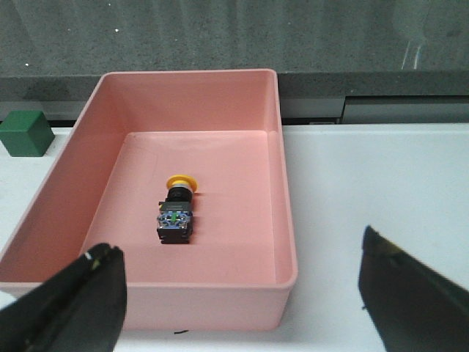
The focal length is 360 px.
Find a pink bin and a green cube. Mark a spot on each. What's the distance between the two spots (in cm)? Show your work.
Pink bin: at (207, 125), depth ≈ 54.8 cm
Green cube: at (26, 136), depth ≈ 50.7 cm
Difference across the image ≈ 25.0 cm
Depth difference = 54.8 − 50.7 = 4.1 cm
Distance = √(difference across the image² + depth difference²) = √(25.0² + 4.1²) = 25.3 cm
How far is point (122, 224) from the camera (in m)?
0.438
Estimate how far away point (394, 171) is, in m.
0.485
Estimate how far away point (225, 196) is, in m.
0.462
